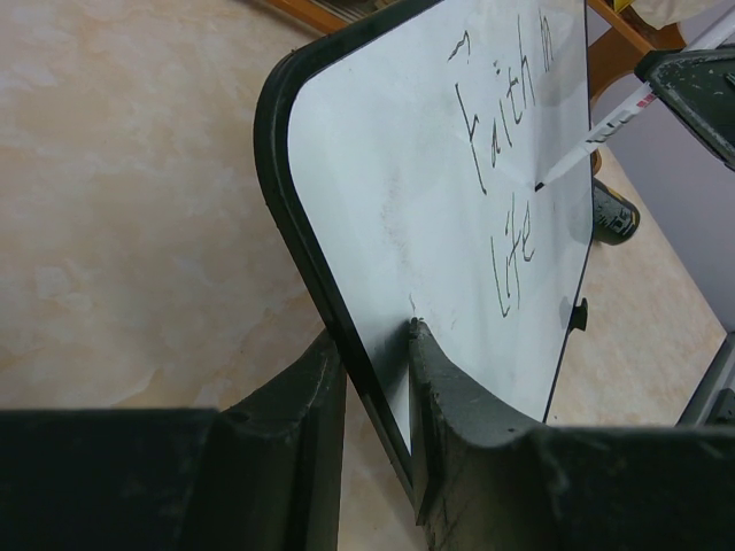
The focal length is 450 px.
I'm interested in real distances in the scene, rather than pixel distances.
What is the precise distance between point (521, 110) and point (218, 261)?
19.1cm

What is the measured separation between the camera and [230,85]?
33.4 cm

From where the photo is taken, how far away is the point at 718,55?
0.218 meters

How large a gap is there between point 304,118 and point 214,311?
184 mm

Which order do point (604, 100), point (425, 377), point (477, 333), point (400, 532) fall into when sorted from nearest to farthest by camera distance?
1. point (425, 377)
2. point (477, 333)
3. point (400, 532)
4. point (604, 100)

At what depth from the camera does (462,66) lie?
0.554 ft

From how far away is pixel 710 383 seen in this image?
576mm

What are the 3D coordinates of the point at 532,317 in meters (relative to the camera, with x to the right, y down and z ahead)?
(0.099, 0.026, 0.279)

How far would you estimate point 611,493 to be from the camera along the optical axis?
0.103 ft

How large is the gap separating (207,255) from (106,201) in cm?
6.0

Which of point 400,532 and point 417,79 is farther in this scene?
point 400,532

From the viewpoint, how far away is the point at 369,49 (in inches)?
4.56

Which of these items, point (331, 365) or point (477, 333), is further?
point (477, 333)

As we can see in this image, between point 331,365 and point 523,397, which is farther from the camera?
point 523,397

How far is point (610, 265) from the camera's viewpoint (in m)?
0.564

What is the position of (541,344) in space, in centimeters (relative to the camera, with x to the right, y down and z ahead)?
(11.3, 4.6, 30.2)

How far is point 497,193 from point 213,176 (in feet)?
0.602

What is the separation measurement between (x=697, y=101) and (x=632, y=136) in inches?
24.96

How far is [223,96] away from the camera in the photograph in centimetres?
32.4

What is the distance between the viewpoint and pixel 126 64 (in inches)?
11.42

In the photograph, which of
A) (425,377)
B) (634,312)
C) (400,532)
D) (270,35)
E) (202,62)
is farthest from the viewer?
(634,312)

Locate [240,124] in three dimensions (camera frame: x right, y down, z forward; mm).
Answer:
(-96, -110, 323)

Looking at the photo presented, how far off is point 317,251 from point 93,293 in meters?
0.178
